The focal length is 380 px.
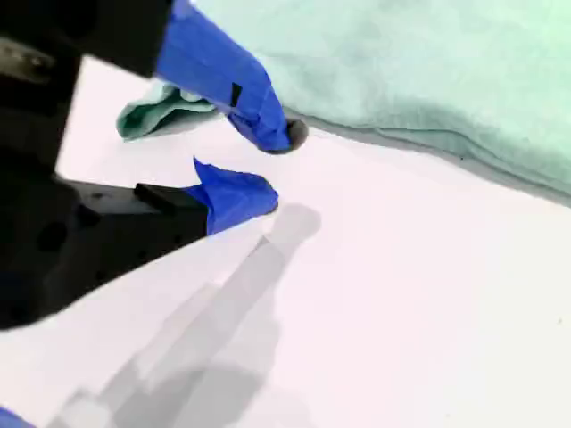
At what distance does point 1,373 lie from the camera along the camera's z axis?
6.81 inches
